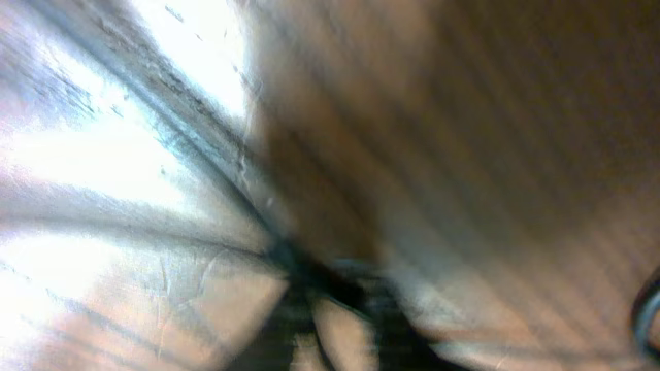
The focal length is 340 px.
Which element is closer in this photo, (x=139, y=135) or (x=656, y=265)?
(x=139, y=135)

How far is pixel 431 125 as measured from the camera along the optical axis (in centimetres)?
7.2

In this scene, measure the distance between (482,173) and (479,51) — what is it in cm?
2.8

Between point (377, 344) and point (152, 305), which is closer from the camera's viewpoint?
point (377, 344)

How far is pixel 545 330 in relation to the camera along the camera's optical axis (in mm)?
112

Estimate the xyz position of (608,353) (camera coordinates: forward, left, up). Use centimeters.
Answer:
(12.2, -10.4, -6.2)

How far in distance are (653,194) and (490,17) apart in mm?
67

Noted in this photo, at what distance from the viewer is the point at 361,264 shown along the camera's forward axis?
0.295 ft

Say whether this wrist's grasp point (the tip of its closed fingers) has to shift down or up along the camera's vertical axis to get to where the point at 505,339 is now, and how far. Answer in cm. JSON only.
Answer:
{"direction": "down", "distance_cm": 1.8}

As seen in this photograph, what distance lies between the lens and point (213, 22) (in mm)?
60

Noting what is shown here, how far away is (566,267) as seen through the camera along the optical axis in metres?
0.097

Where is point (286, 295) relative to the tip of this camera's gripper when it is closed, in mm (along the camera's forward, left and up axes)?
(-15, 9, 8)

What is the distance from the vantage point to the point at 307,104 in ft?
0.225

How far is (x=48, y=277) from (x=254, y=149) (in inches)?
2.79

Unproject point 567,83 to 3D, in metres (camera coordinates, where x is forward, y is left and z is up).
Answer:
(0.069, -0.050, 0.021)

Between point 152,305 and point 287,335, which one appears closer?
point 287,335

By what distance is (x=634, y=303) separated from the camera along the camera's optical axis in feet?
0.353

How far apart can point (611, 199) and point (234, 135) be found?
0.311ft

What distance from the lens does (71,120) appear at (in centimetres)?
6.8

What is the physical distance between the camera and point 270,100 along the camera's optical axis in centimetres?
6.8

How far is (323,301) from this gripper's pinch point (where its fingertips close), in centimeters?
0.2

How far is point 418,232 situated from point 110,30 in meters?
0.079

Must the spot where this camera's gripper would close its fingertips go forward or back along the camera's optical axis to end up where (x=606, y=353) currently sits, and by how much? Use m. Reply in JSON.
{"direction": "forward", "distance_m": 0.027}

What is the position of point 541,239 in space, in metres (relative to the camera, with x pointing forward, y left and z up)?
(0.091, -0.059, -0.015)

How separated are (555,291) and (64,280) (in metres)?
0.143
